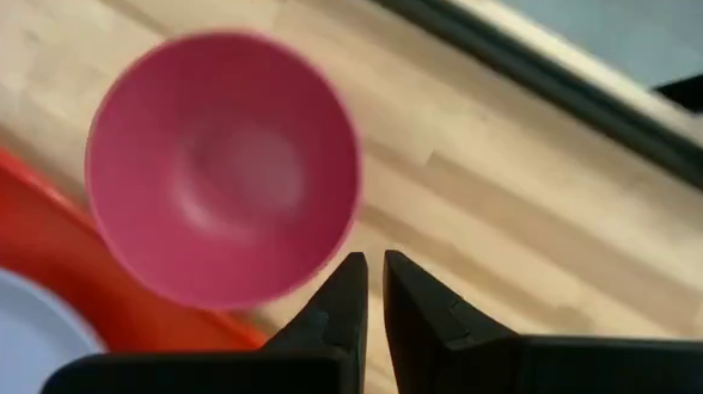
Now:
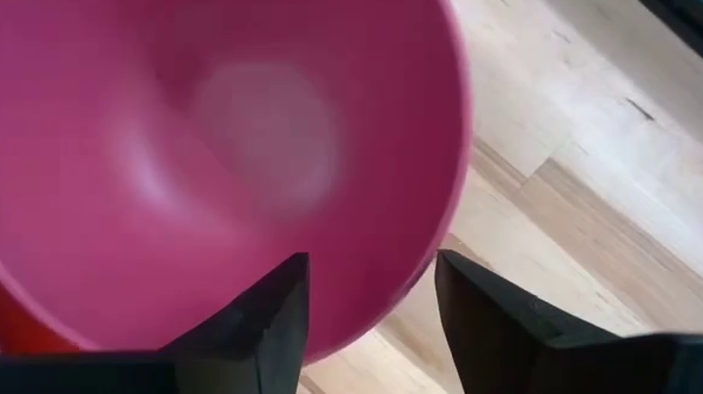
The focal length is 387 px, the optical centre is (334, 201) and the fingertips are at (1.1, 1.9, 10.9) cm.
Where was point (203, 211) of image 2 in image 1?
[235, 222]
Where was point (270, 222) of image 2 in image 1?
[273, 223]
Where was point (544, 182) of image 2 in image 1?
[435, 167]
